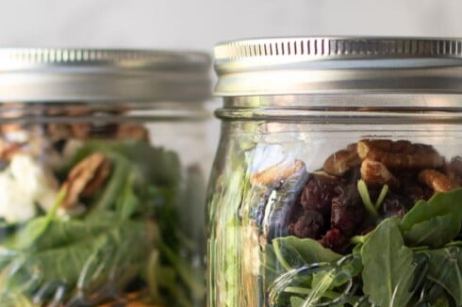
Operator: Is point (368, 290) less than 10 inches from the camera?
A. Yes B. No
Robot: B.
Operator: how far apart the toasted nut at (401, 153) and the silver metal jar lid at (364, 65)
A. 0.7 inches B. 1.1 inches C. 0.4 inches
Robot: B.
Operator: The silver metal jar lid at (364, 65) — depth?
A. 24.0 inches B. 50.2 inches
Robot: A.
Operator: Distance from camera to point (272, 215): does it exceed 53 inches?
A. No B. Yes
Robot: A.
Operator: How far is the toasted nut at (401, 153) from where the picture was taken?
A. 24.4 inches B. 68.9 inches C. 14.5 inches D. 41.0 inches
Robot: A.
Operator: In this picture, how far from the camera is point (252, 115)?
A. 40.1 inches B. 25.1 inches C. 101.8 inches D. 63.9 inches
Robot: B.
